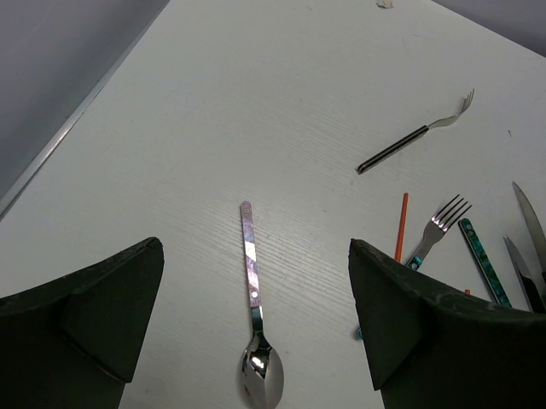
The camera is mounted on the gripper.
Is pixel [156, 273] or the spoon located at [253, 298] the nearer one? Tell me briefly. Going with pixel [156, 273].
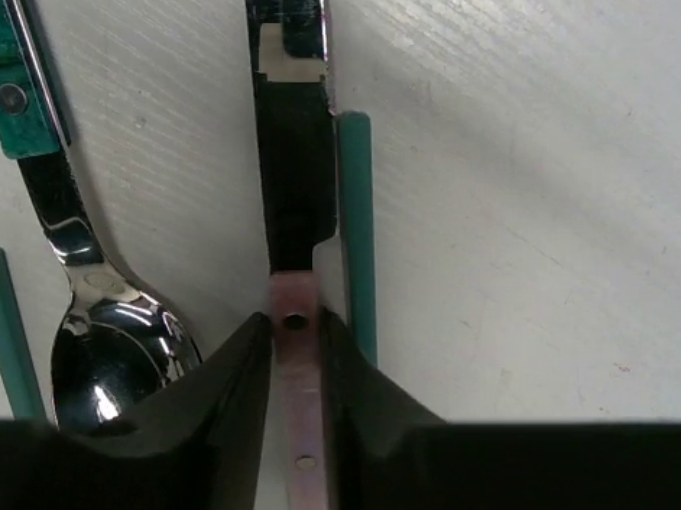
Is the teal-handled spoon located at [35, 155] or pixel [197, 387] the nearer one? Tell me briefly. Going with pixel [197, 387].
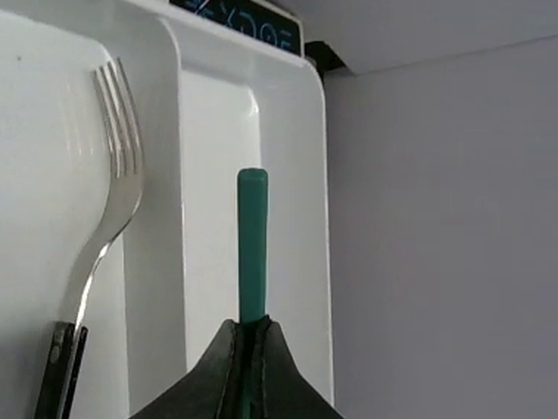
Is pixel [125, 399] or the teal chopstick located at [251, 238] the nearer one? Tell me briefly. Going with the teal chopstick located at [251, 238].
